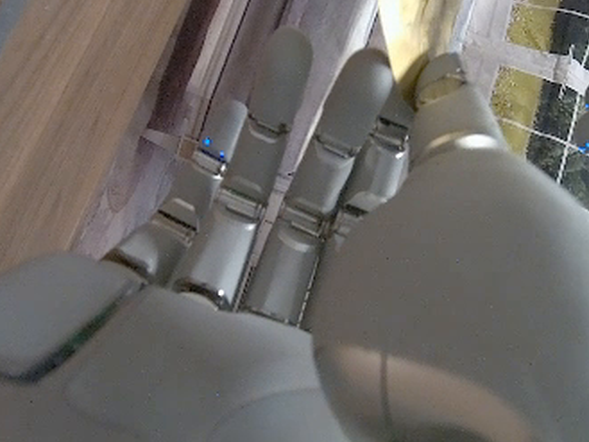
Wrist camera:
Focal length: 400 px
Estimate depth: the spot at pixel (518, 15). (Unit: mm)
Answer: Around 600 mm.
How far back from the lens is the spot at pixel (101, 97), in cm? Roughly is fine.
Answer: I'd say 39 cm.
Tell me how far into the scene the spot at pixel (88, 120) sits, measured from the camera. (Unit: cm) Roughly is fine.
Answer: The spot at pixel (88, 120) sits about 38 cm away.
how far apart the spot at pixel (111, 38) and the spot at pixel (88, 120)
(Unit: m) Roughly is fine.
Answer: Estimated: 0.07 m.
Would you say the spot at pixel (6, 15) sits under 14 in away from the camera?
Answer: Yes
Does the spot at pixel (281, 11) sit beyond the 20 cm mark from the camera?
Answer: Yes
